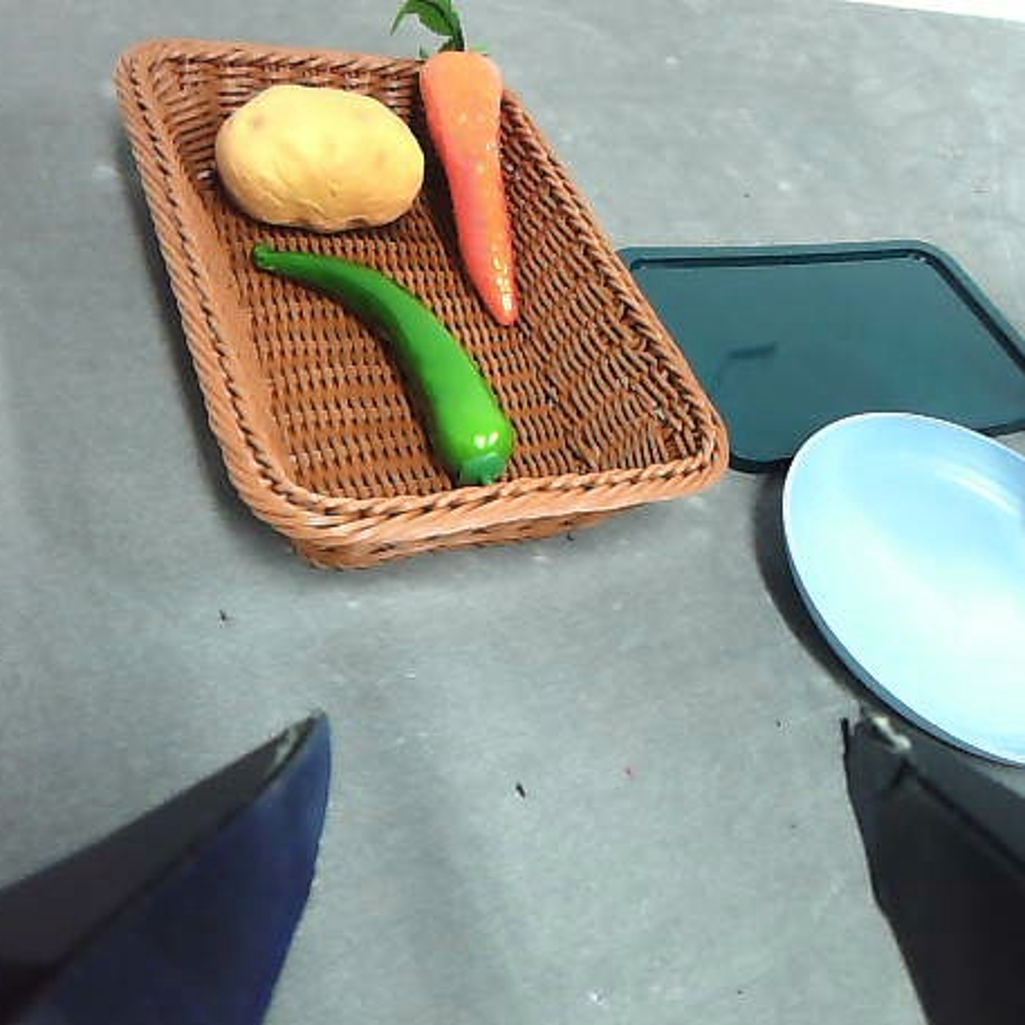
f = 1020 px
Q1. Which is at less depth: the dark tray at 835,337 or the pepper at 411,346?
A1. the pepper

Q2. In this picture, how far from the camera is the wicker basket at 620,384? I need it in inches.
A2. 17.6 inches

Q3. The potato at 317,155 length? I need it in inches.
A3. 3.6 inches

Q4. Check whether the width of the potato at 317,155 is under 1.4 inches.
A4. no

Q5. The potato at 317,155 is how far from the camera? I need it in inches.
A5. 17.8 inches

